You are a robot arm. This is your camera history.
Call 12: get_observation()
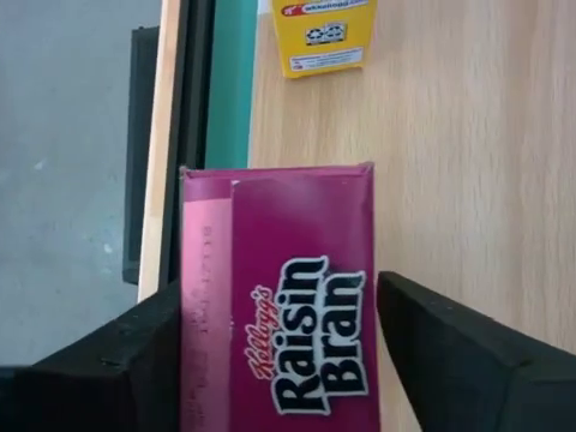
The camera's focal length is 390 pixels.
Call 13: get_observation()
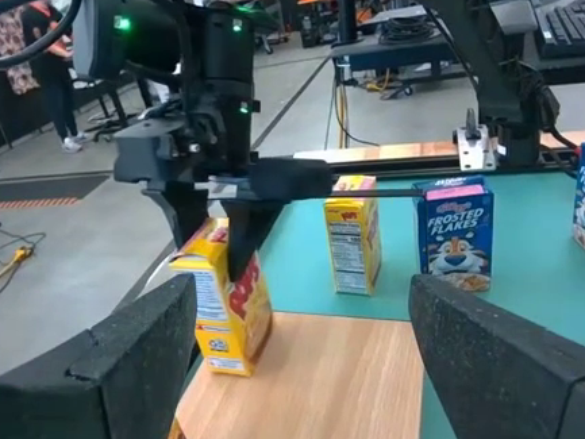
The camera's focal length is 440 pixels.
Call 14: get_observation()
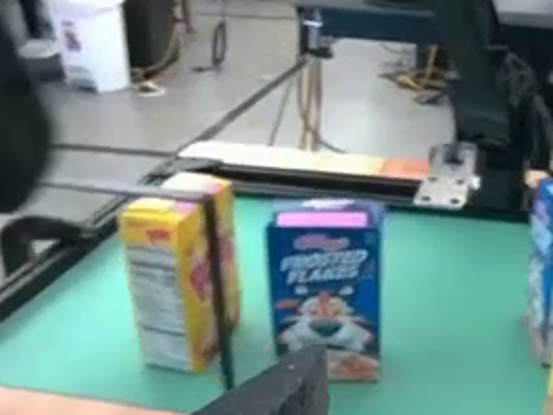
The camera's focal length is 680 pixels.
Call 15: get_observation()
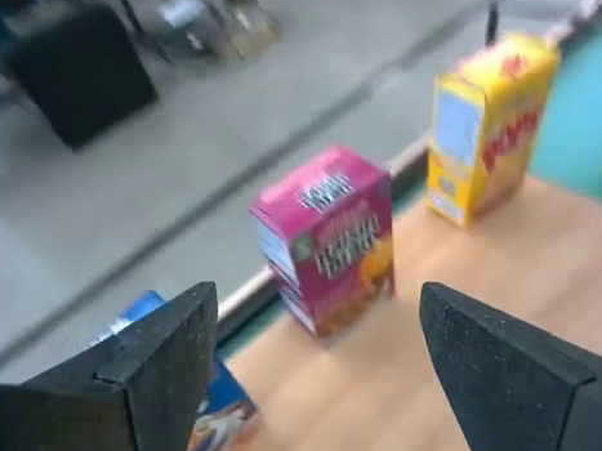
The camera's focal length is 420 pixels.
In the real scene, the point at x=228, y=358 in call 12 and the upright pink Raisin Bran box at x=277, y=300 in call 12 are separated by 1.4 cm, point to point.
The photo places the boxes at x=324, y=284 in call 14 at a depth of 43.5 cm.
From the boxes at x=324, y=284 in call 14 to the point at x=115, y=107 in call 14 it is 376.4 cm.
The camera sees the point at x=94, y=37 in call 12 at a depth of 123.6 cm.
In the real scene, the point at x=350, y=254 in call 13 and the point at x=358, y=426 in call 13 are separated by 20.0 cm, point to point.
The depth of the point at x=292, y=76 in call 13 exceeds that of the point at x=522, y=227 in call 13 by 451.3 cm.
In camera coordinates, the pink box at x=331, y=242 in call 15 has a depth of 22.9 cm.
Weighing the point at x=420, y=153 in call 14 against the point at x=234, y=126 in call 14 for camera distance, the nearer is the point at x=420, y=153 in call 14.
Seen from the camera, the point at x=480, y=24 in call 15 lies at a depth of 234.9 cm.
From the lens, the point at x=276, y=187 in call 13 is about 29.1 cm away.
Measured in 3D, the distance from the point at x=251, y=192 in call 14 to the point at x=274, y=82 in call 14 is 328.7 cm.
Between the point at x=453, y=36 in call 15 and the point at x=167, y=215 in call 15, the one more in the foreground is the point at x=167, y=215 in call 15.
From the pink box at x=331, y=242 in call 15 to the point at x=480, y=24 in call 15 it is 259.3 cm.
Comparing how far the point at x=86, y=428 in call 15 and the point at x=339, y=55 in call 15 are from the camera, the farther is the point at x=339, y=55 in call 15.
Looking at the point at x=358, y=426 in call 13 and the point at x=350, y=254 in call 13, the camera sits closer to the point at x=358, y=426 in call 13.
